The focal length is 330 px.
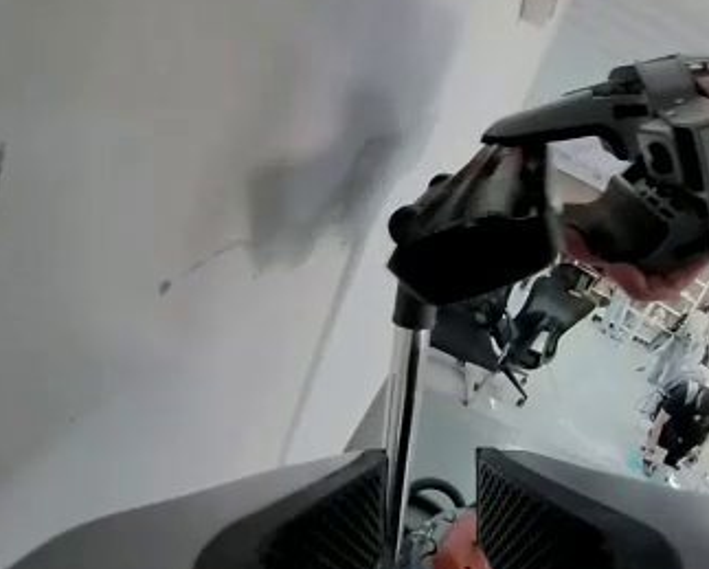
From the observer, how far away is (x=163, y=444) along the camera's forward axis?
0.133 metres

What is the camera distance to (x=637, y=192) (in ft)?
0.494

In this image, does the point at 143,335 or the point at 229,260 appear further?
the point at 229,260

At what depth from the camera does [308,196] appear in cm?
16.5

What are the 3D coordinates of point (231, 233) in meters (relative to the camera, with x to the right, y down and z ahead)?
(-0.046, -0.019, 0.125)

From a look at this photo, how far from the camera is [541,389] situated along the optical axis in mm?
2472

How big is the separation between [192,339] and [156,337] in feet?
0.064

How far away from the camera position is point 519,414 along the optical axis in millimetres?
2113

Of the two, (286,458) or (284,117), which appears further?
(286,458)

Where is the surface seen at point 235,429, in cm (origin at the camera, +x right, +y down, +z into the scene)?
(-7.6, 8.9, 20.0)

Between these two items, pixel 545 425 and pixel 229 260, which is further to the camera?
pixel 545 425

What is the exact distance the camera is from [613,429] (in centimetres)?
219.2

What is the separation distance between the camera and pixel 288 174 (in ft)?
0.461

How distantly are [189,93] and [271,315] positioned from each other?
0.124 m

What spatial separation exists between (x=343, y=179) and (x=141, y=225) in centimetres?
12.3

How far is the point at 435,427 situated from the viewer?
1.440m

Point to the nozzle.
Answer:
(468,249)

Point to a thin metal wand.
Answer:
[394, 429]

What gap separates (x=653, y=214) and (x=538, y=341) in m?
2.275
